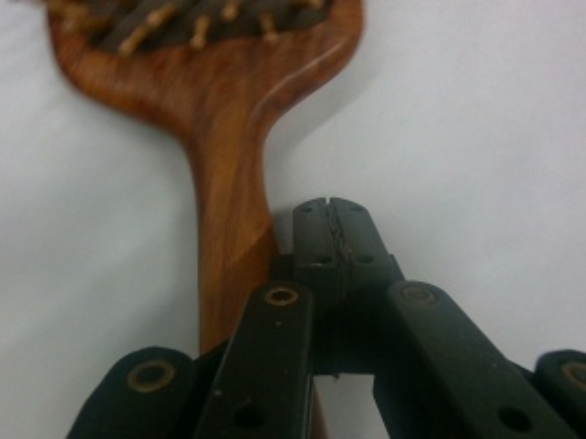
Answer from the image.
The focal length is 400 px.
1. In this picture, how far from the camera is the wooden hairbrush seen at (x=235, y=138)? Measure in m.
0.087 meters.
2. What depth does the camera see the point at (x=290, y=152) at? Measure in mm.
115 millimeters.
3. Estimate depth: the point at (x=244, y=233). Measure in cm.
8.5 centimeters.
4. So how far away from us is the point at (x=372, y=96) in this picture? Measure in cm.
11.7 centimeters.
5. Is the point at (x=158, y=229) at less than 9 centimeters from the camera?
No.
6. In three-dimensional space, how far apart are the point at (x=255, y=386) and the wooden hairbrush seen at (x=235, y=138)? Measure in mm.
54 millimeters.
